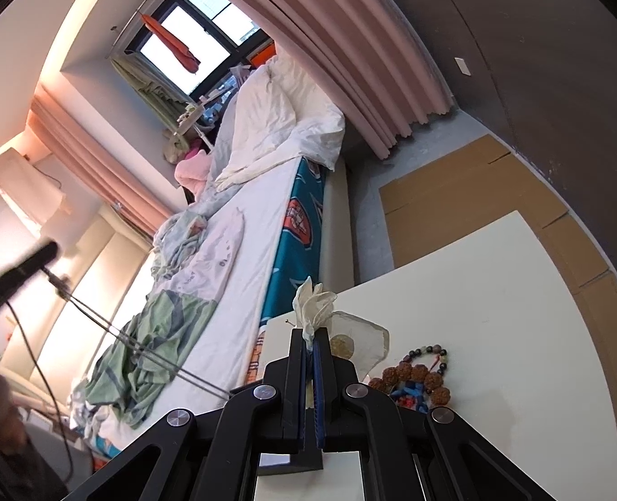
What's the depth of pixel (149, 196) in this frame? [m] Reply in plain English.
=> The z-distance from the camera to pixel (149, 196) is 2.027 m.
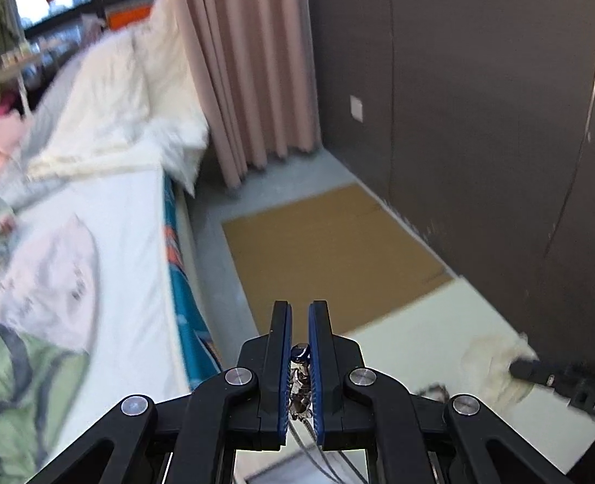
What's the depth of pixel (348, 224) in this frame? [m] Reply in plain English.
=> The z-distance from the camera to pixel (348, 224) is 1.380 m.
